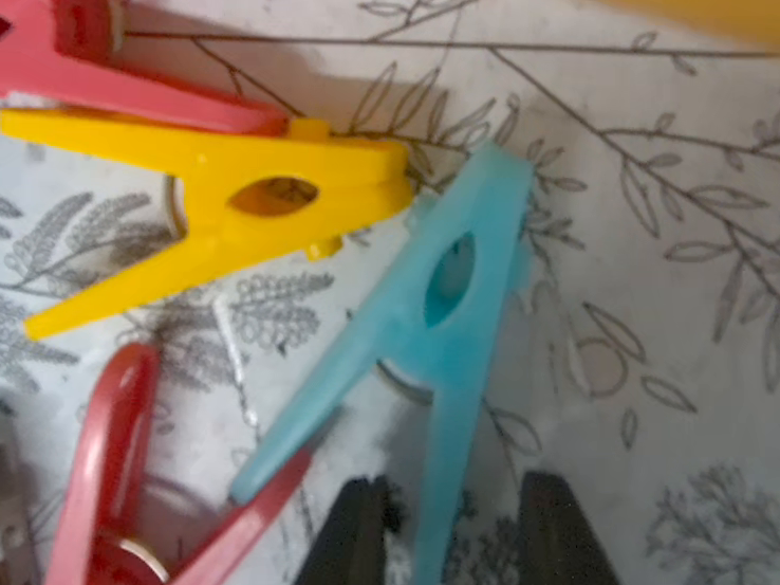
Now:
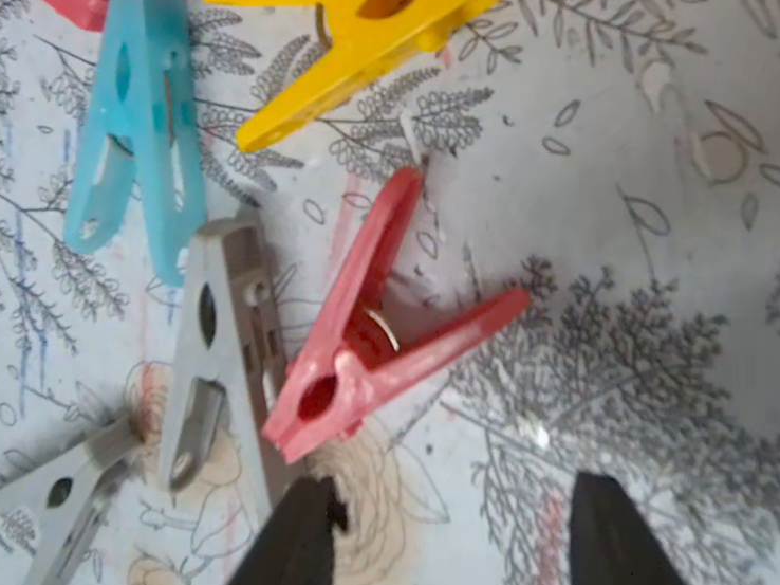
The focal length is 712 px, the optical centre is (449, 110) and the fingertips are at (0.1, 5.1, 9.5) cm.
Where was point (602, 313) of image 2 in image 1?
[462, 547]
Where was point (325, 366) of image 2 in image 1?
out of view
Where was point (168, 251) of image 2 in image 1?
out of view
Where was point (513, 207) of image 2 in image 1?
[357, 419]
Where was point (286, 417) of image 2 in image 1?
out of view
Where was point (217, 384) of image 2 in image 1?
out of view
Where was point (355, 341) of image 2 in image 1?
out of view
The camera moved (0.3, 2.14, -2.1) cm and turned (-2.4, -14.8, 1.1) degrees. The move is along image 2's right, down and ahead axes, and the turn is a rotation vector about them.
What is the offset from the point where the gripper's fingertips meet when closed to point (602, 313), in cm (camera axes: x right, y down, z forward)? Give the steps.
Match in image 1: (462, 547)
Lens distortion: small
Corrected for the turn = (462, 547) rotated by (2.4, 14.8, -1.1) degrees = (657, 521)
Shift in y = 521 - 313 = 208 px
Pixels from centre = 521 - 110 = 411 px
Depth = (focal length * move down - pixels from centre * move ahead) / shift = (712 * 2.14 - 411 * (-2.1)) / 208 = (1523.68 - (-863.1)) / 208 = 2386.78 / 208 = 11.5 cm
Right of the camera: about 2.5 cm
Down from the camera: about 3.0 cm
Offset = (right, down, depth) - fingertips = (2.5, 3.0, 11.5) - (0.1, 5.1, 9.5) = (2.4, -2.1, 2.0) cm
Between the fingers? no
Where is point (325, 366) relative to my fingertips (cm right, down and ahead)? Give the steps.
Match in image 1: out of view, so can't triangulate
Estimated depth: about 12.8 cm
Right of the camera: about -2.2 cm
Down from the camera: about 4.3 cm
Offset = (right, down, depth) - fingertips = (-2.2, 4.3, 12.8) - (0.1, 5.1, 9.5) = (-2.3, -0.8, 3.3) cm
Between the fingers? no
